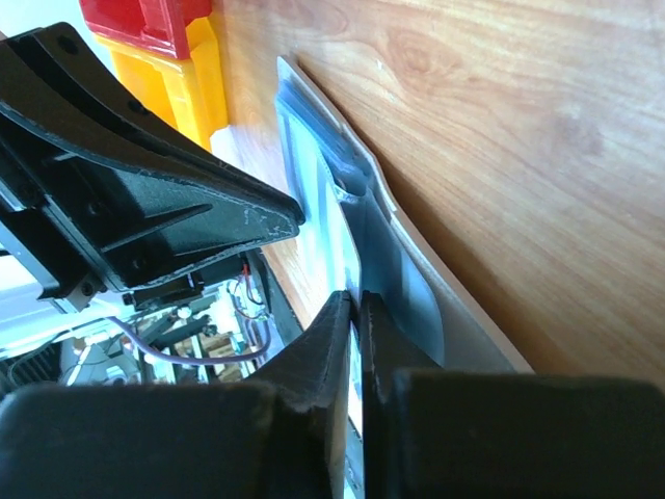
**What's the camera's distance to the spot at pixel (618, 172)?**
60 millimeters

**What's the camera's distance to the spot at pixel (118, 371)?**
1042 millimeters

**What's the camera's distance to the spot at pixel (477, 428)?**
31 millimeters

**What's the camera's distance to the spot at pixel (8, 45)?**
161 millimeters

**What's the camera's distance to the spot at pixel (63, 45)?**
174 millimeters

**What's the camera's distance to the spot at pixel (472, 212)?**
97 millimeters

